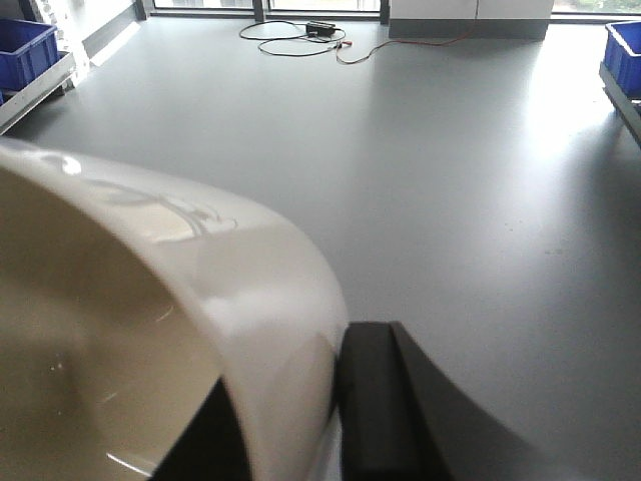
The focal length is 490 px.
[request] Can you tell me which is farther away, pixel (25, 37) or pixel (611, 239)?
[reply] Pixel (25, 37) is the more distant one.
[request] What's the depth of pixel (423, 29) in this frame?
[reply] It's about 2.81 meters away.
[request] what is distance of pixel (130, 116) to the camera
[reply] Depth: 2.28 meters.
